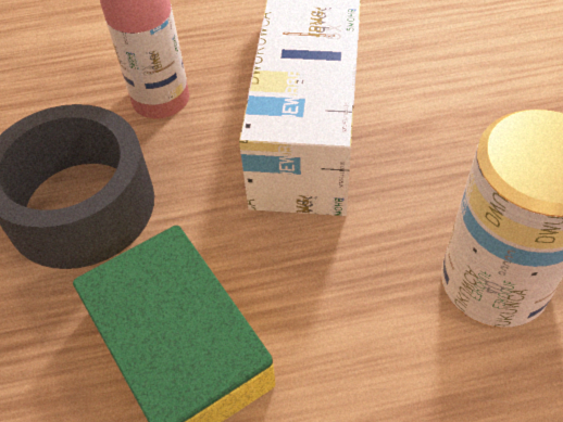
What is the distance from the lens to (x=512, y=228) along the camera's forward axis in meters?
0.313

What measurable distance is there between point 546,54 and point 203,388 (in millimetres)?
383

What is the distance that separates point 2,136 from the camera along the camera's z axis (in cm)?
43.4

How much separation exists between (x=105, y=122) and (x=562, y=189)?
284mm

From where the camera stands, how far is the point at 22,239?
0.408m

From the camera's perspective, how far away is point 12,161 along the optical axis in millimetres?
435

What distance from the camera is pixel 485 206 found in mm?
320

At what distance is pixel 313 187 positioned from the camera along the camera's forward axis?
0.422 metres

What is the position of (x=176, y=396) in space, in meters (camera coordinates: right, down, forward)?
(-0.053, 0.094, 0.338)

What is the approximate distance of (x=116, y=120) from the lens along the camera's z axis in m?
0.438

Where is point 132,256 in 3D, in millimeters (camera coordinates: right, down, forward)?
(-87, 27, 388)

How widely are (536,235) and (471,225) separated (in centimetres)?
3.7

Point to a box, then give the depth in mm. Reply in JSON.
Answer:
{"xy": [304, 82], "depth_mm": 419}

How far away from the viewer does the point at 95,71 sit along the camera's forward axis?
1.766 feet

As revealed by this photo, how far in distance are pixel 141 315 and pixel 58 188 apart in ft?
0.492

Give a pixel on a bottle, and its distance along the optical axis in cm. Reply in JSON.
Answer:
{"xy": [142, 30], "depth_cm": 43.8}

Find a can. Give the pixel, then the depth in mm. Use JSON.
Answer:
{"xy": [526, 214], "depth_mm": 301}
